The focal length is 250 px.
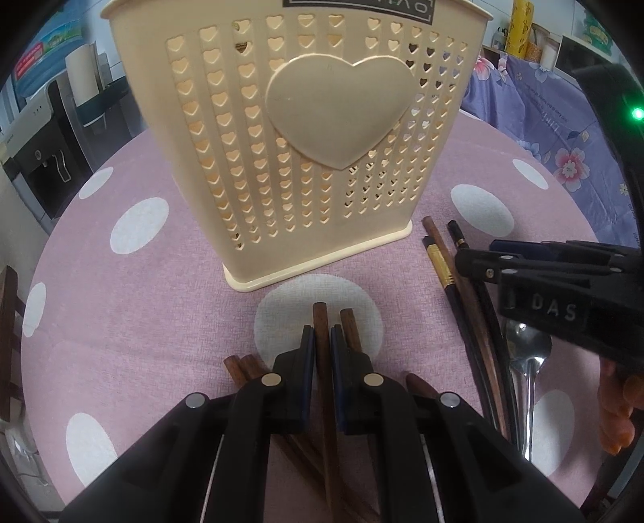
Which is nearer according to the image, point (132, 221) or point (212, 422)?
point (212, 422)

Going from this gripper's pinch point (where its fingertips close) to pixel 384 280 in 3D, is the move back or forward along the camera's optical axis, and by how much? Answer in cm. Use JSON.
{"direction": "forward", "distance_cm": 1.9}

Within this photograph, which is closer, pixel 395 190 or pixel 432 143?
pixel 432 143

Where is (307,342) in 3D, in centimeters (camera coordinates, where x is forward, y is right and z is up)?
(10.4, -0.7, -3.2)

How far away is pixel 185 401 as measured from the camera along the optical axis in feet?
0.21

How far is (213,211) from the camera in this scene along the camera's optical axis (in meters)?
0.09

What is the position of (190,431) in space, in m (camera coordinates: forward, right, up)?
(0.052, -0.038, -0.046)

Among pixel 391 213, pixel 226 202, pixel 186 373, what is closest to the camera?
pixel 226 202

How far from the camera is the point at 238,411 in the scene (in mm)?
62

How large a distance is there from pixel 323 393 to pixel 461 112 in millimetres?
503

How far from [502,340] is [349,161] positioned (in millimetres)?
136

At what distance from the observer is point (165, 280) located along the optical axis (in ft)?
0.48

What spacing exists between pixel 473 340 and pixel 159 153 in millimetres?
382

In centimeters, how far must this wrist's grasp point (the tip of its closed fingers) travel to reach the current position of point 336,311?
1.6

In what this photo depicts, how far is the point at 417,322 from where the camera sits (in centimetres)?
13.4

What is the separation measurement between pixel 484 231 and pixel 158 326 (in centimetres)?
25.4

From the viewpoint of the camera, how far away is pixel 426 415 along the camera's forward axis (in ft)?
0.21

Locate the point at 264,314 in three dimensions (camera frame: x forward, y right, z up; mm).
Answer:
(137, -33, -26)

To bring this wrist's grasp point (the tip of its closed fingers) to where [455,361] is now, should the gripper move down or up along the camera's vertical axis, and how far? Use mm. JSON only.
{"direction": "down", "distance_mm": 18}

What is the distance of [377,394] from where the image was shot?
7.2 centimetres

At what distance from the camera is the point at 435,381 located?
0.12 metres

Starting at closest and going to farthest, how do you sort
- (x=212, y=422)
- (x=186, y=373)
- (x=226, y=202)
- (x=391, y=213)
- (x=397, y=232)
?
(x=212, y=422) < (x=226, y=202) < (x=186, y=373) < (x=391, y=213) < (x=397, y=232)

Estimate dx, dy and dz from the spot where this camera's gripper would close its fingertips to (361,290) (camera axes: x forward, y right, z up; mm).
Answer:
(15, 23, 23)

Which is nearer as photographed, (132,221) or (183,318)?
(183,318)

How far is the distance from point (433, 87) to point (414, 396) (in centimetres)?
11.9

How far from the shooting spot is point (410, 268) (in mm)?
154

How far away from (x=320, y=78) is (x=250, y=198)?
5.4 cm
